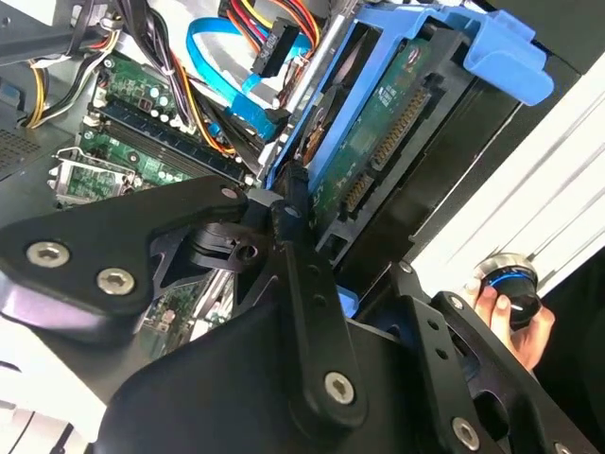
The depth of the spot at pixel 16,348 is 6.2 cm.
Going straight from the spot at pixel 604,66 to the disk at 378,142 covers 34.0 cm.
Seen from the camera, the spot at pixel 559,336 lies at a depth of 66.3 cm.
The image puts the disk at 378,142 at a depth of 11.2 cm.
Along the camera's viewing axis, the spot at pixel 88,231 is 7.2 cm out.
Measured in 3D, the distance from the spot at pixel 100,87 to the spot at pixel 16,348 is 32.3 cm.
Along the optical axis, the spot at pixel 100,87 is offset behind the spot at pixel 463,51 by 22.9 cm.
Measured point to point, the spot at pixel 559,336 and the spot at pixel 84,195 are 77.4 cm apart.
